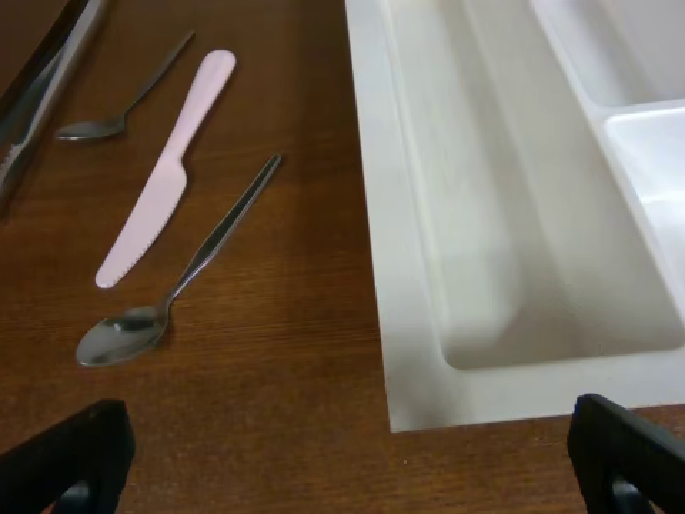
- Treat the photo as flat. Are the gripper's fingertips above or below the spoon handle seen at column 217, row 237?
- The gripper's fingertips appear below the spoon handle seen at column 217, row 237 in the photo.
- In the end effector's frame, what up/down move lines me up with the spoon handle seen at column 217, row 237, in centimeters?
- The gripper should go 2.2 cm down.
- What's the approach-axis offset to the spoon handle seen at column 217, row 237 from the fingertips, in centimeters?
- Estimated 14.5 cm.
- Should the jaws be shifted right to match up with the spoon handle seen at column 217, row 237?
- No
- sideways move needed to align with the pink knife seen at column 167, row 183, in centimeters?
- It comes to 10.3 cm to the left.
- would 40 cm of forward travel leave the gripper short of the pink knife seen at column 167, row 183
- No
